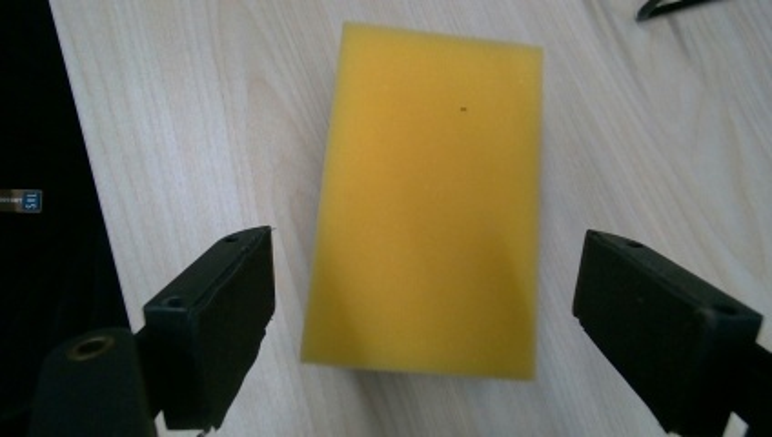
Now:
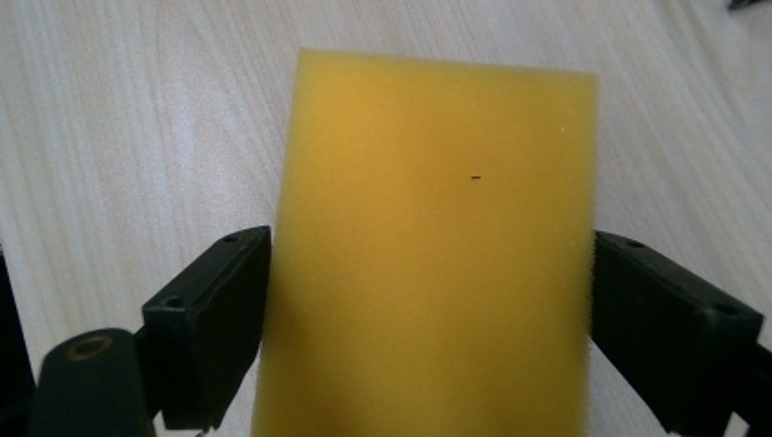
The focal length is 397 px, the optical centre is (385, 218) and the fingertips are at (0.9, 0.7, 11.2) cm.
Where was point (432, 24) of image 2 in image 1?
[429, 19]
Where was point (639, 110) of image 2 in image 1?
[577, 85]
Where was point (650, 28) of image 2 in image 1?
[584, 30]
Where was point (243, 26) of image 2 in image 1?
[286, 12]
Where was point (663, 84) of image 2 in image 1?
[593, 69]
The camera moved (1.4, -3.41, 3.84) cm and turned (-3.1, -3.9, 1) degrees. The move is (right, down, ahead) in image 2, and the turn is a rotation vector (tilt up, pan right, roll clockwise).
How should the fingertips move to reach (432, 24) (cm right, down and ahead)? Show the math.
In image 1: (429, 19)
Lens distortion: small
Corrected for the turn = (429, 19) rotated by (3.1, 3.9, -1) degrees = (455, -12)
Parallax in y = -12 - 24 = -36 px
Pixels from centre = -12 - 218 = -230 px
Depth = (focal length · move down - pixels from centre · move ahead) / parallax = (397 · (-3.41) - (-230) · 3.84) / (-36) = (-1353.77 - (-883.2)) / (-36) = -470.57 / (-36) = 13.1 cm
Right of the camera = (x - centre x) · depth / focal length = (432 - 385) · 13.1 / 397 = 1.6 cm
Down from the camera = (y - centre y) · depth / focal length = (24 - 218) · 13.1 / 397 = -6.4 cm
Offset = (right, down, depth) - fingertips = (1.6, -6.4, 13.1) - (0.9, 0.7, 11.2) = (0.7, -7.1, 1.9) cm
Is that point where the fingertips would close? no
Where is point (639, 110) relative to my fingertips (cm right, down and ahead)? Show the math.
In image 1: (577, 85)
Lens distortion: small
Corrected for the turn = (577, 85) rotated by (3.1, 3.9, -1) degrees = (613, 51)
Parallax in y = 51 - 110 = -59 px
Pixels from centre = 51 - 218 = -167 px
Depth = (focal length · move down - pixels from centre · move ahead) / parallax = (397 · (-3.41) - (-167) · 3.84) / (-59) = (-1353.77 - (-641.28)) / (-59) = -712.49 / (-59) = 12.1 cm
Right of the camera = (x - centre x) · depth / focal length = (639 - 385) · 12.1 / 397 = 7.7 cm
Down from the camera = (y - centre y) · depth / focal length = (110 - 218) · 12.1 / 397 = -3.3 cm
Offset = (right, down, depth) - fingertips = (7.7, -3.3, 12.1) - (0.9, 0.7, 11.2) = (6.8, -4.0, 0.9) cm
Is that point where the fingertips would close? no
